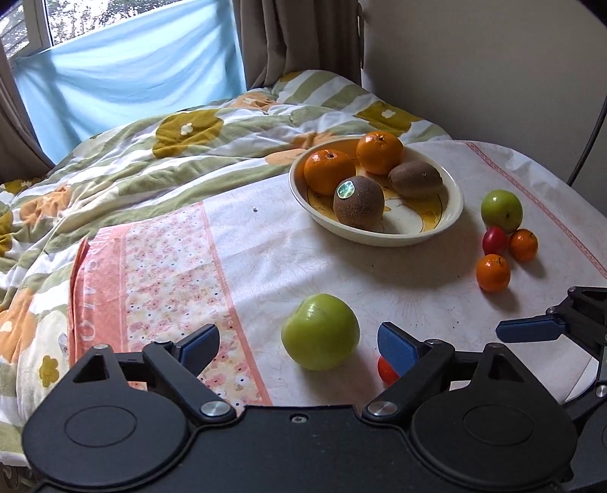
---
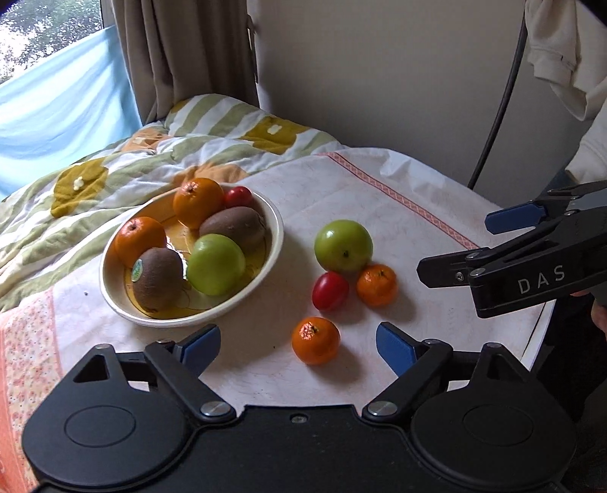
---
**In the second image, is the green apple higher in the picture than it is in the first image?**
Yes.

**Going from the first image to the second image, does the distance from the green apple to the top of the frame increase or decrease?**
Decrease.

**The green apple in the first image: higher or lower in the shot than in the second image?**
Lower.

